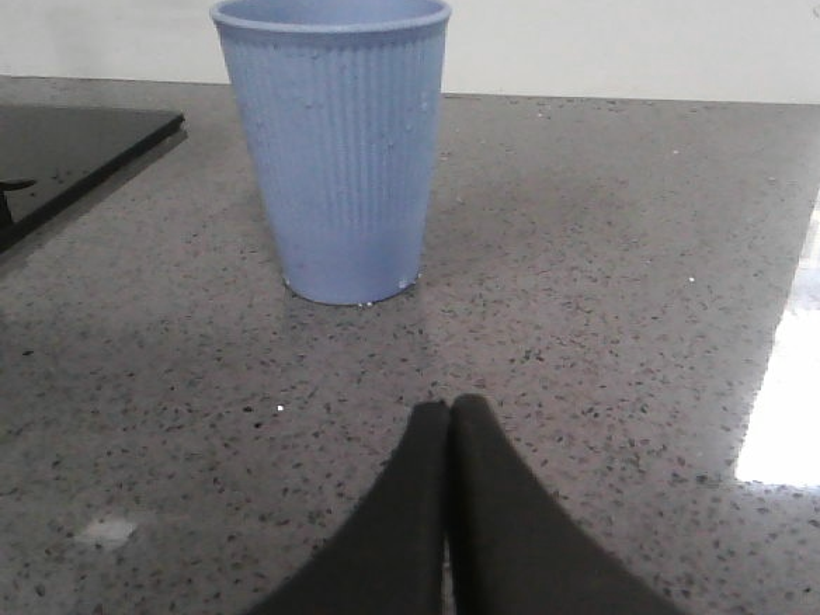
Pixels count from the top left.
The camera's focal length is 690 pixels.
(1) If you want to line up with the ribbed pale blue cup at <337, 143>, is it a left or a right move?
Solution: Left
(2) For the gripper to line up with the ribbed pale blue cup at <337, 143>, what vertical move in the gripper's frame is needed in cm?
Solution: Up 2.7 centimetres
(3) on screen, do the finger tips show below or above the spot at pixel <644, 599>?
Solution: Above
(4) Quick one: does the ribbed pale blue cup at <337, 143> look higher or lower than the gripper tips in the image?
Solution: Higher
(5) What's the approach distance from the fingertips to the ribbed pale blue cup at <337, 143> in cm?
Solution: 13.2 centimetres
